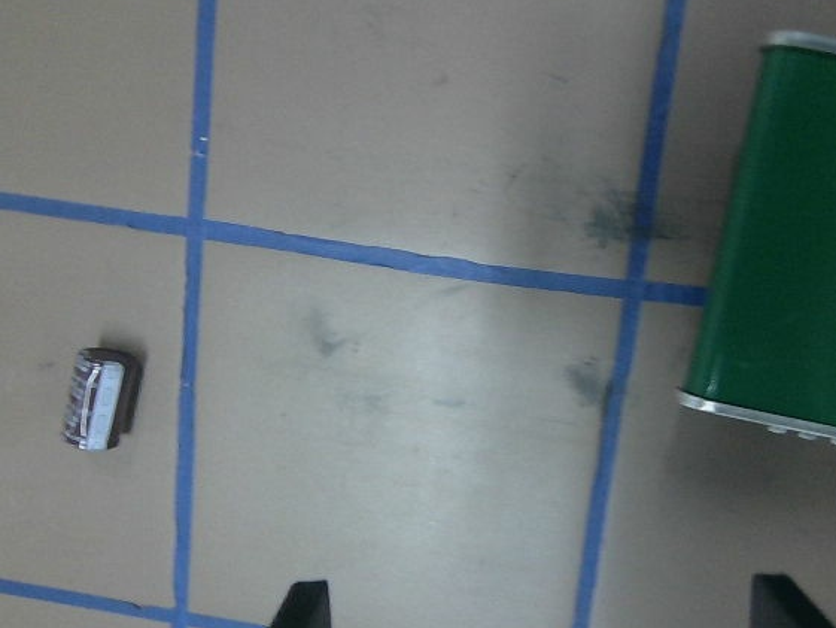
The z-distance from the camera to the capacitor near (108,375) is 0.37 metres.
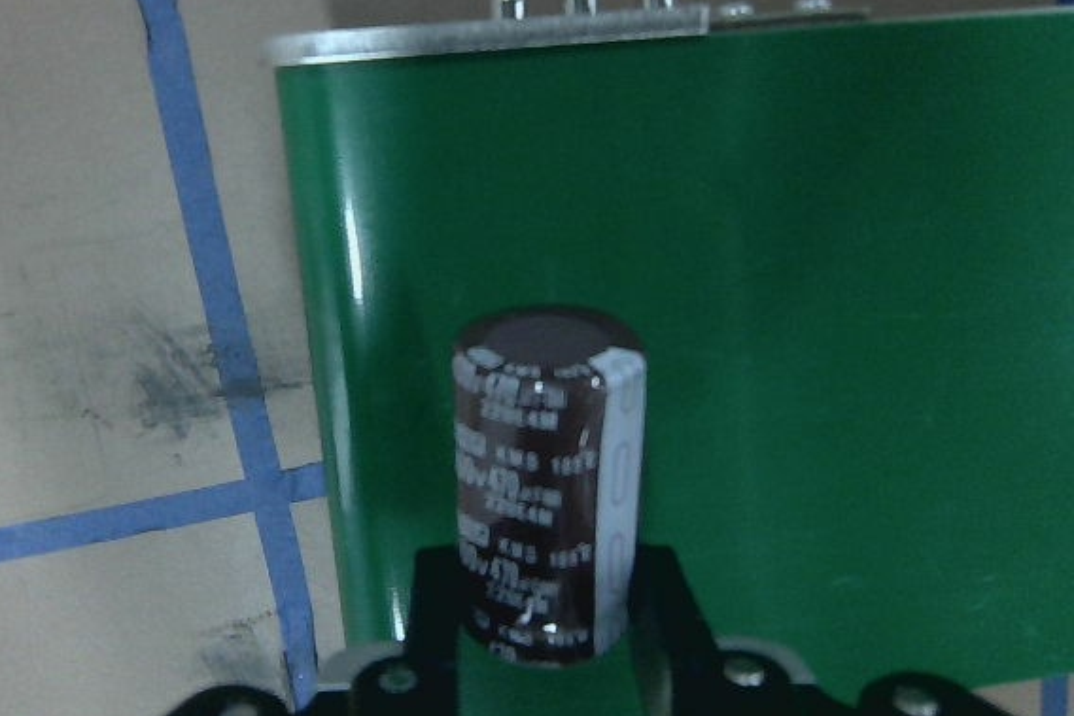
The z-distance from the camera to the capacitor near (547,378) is 0.13 metres.
